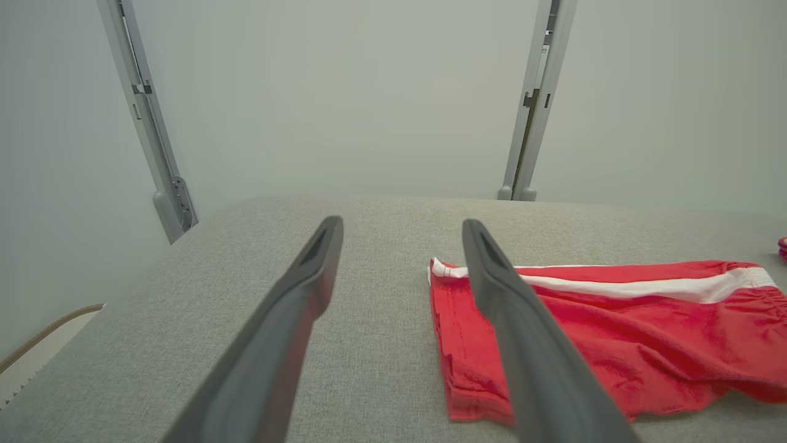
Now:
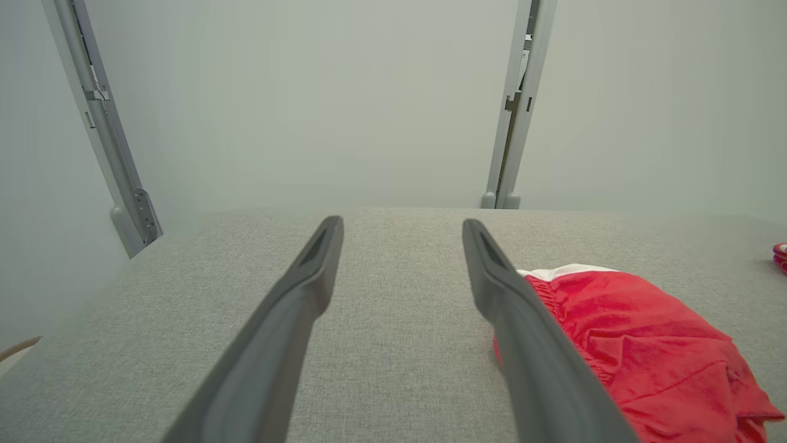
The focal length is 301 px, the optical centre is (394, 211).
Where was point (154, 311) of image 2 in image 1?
[211, 277]
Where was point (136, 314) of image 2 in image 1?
[196, 279]
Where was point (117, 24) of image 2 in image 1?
[160, 23]
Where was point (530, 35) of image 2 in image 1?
[550, 32]
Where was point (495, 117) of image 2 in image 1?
[513, 113]
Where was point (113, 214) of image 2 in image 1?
[155, 199]
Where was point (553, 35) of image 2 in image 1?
[573, 33]
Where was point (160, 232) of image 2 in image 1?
[194, 218]
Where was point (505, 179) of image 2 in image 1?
[521, 173]
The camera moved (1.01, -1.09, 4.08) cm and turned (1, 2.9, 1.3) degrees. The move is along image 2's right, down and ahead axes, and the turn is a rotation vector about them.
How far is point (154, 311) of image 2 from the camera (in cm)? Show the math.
In image 1: (211, 277)
Lens distortion: too large to triangulate
Estimated depth ≈ 27.6 cm
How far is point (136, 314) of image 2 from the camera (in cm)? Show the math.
In image 1: (196, 279)
Lens distortion: too large to triangulate
Estimated depth ≈ 27.4 cm
